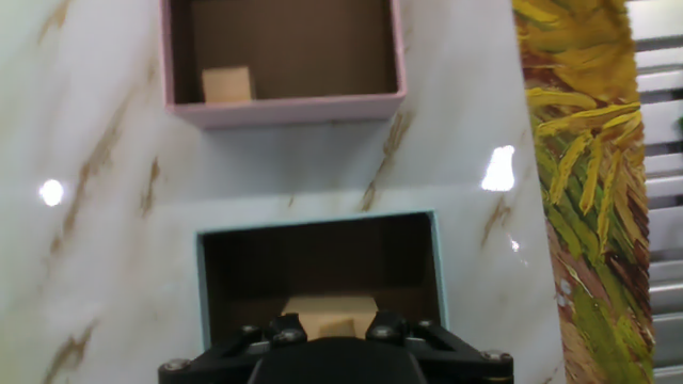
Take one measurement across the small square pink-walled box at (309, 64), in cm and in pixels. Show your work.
Physical size ≈ 14.5 cm
Endpoints: (162, 64), (403, 64)
Size in pixels = 403 - 162 = 241 px
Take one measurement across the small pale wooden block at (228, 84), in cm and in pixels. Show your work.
Physical size ≈ 3.1 cm
Endpoints: (204, 86), (251, 83)
Size in pixels = √((251 - 204)² + (86 - 83)²) = 47 px
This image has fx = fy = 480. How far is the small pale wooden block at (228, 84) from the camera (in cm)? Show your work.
Depth = focal length × physical size / size in pixels = 480 × 3.1 / 47 = 31.7 cm
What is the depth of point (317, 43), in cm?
35.7
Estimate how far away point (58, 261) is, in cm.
34.7
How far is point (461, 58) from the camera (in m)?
0.36
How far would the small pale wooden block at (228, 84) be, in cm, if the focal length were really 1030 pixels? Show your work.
Depth = focal length × physical size / size in pixels = 1030 × 3.1 / 47 = 67.9 cm
